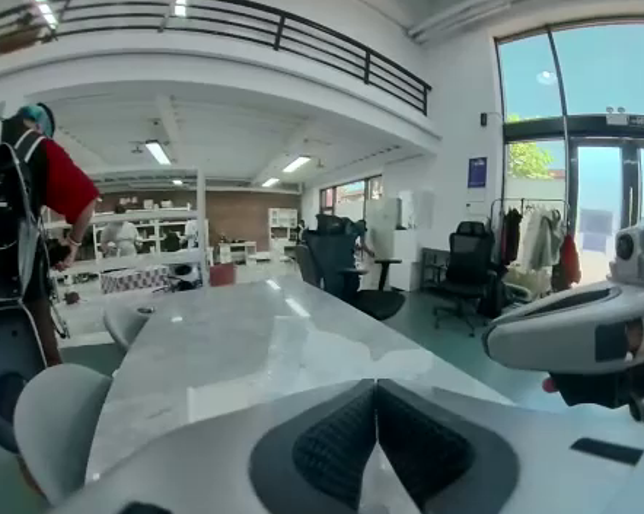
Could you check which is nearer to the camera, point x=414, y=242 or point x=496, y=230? point x=496, y=230
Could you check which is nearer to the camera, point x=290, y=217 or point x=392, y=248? point x=392, y=248
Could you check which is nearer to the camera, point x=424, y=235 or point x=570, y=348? point x=570, y=348
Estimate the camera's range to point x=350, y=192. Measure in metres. 5.25
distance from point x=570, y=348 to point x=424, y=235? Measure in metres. 3.78
